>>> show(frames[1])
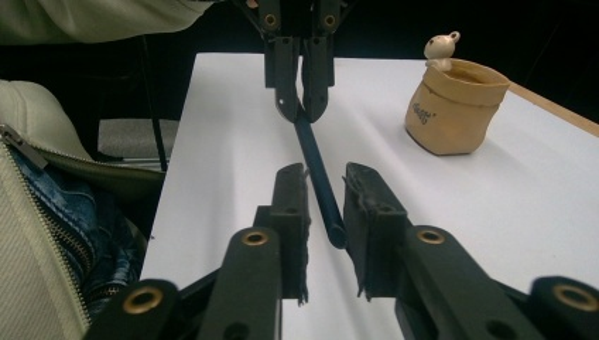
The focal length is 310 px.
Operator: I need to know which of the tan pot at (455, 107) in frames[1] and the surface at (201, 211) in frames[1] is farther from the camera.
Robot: My answer is the tan pot at (455, 107) in frames[1].
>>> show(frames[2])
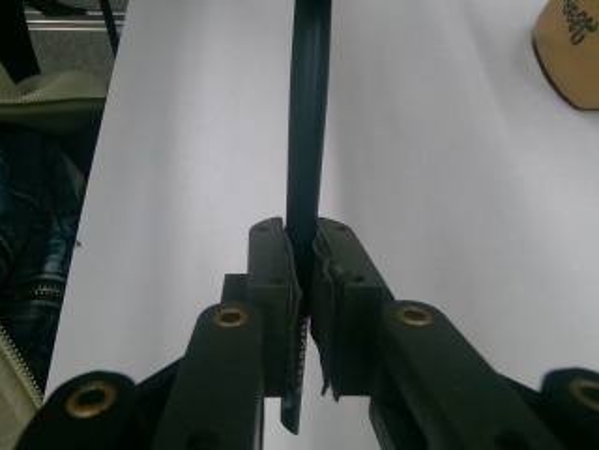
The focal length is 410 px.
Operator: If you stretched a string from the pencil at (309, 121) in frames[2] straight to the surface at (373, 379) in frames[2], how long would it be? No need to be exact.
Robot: The distance is about 5 cm.
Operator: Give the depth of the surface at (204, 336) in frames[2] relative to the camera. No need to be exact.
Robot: 6 cm or so.
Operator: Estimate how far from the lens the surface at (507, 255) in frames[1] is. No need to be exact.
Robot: The surface at (507, 255) in frames[1] sits about 21 cm away.
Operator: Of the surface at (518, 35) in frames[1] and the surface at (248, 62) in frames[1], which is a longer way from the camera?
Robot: The surface at (518, 35) in frames[1] is further away.
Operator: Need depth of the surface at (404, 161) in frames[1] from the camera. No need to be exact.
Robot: Around 30 cm.
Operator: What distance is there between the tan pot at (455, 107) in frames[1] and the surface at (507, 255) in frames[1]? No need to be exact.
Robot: That's roughly 14 cm.
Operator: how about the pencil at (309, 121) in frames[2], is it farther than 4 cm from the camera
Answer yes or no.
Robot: Yes
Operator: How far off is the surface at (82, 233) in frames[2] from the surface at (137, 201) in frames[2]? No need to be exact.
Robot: 3 cm
